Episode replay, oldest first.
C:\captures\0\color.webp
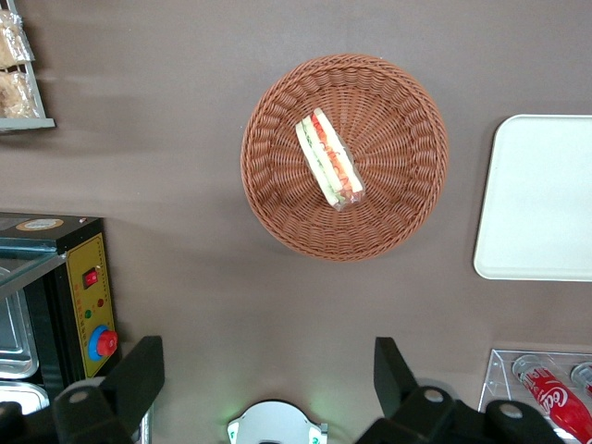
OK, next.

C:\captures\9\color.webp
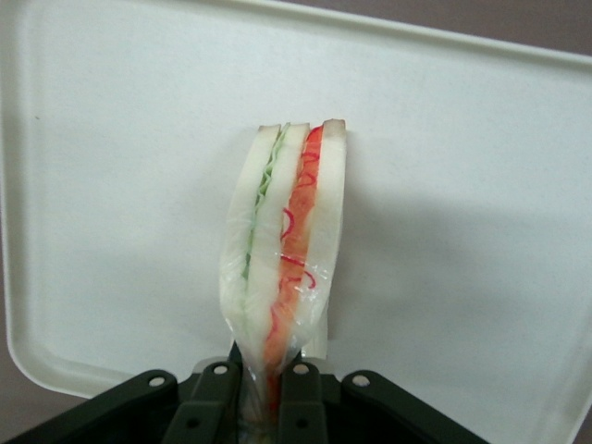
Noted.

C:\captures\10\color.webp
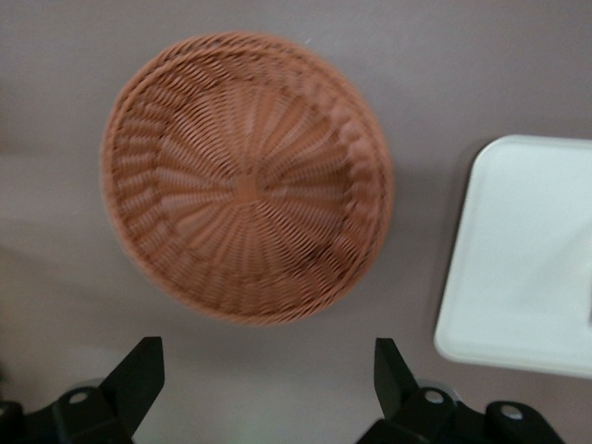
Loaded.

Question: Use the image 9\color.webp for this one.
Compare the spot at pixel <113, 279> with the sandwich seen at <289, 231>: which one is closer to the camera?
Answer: The sandwich seen at <289, 231>.

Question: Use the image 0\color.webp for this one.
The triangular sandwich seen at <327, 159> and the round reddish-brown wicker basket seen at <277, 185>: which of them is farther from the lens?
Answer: The round reddish-brown wicker basket.

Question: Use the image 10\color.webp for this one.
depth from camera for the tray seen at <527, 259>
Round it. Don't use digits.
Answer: Thirty-nine centimetres.

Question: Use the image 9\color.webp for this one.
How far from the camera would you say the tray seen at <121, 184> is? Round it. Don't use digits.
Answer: Twenty-two centimetres.

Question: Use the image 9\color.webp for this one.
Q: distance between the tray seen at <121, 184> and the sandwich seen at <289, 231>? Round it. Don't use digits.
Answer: Fourteen centimetres.

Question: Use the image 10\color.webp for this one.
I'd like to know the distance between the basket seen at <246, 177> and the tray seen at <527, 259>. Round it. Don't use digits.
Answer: Thirty-two centimetres.

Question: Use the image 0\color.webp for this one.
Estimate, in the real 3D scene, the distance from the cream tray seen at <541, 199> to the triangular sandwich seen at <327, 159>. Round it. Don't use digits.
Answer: Thirty-six centimetres.

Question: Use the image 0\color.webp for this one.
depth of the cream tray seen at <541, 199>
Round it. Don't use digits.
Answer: Fifty-seven centimetres.

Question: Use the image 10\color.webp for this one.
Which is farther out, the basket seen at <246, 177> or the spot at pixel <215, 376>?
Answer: The spot at pixel <215, 376>.

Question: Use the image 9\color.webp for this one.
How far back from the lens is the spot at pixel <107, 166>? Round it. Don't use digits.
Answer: Twenty-two centimetres.

